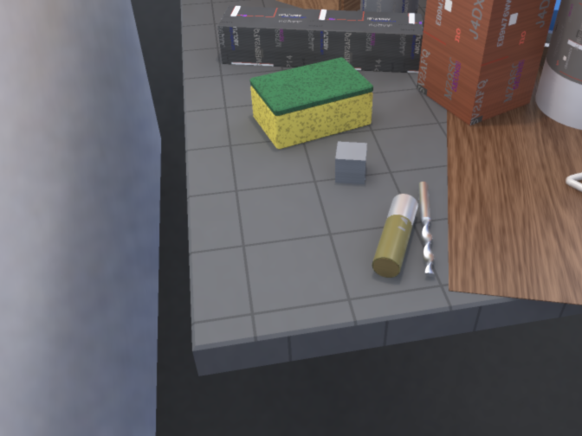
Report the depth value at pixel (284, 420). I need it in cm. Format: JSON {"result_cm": 98.5}
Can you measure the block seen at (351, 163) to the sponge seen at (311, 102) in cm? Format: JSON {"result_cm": 6.6}
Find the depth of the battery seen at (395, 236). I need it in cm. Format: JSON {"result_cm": 38.3}
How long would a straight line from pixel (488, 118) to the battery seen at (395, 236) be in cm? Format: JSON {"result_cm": 19.3}
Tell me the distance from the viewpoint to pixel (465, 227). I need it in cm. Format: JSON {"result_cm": 41.2}
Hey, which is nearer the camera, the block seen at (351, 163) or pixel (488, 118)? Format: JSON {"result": "block seen at (351, 163)"}
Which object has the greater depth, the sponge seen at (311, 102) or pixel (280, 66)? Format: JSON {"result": "pixel (280, 66)"}
